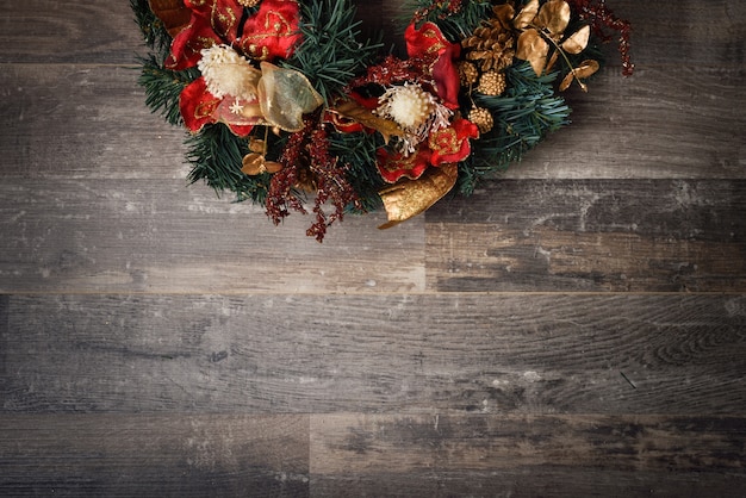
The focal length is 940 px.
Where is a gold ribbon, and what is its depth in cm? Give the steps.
Location: (417, 193)
Edges: (379, 226), (458, 168)
Size in the image = sqrt((458 - 379)^2 + (226 - 168)^2) = 98 px
Actual size ≈ 10.2 cm
Depth = focal length * actual size / size in the image = 940 * 10.2 / 98 = 97.8 cm
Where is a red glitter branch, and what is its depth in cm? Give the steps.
Location: (328, 184)
Edges: (322, 125), (323, 238)
Size in the image = sqrt((323 - 322)^2 + (238 - 125)^2) = 113 px
Actual size ≈ 11.2 cm
Depth = focal length * actual size / size in the image = 940 * 11.2 / 113 = 93.2 cm
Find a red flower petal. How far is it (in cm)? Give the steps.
Location: (436, 58)
Edges: (412, 23), (458, 107)
Size in the image = sqrt((458 - 412)^2 + (107 - 23)^2) = 96 px
Actual size ≈ 9.6 cm
Depth = focal length * actual size / size in the image = 940 * 9.6 / 96 = 94.0 cm
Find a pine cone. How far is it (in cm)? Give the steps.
Location: (490, 47)
Edges: (461, 44), (515, 49)
Size in the image = sqrt((515 - 461)^2 + (49 - 44)^2) = 54 px
Actual size ≈ 5.4 cm
Depth = focal length * actual size / size in the image = 940 * 5.4 / 54 = 94.0 cm
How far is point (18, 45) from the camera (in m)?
1.06
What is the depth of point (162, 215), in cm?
106.4
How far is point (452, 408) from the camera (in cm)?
107.1
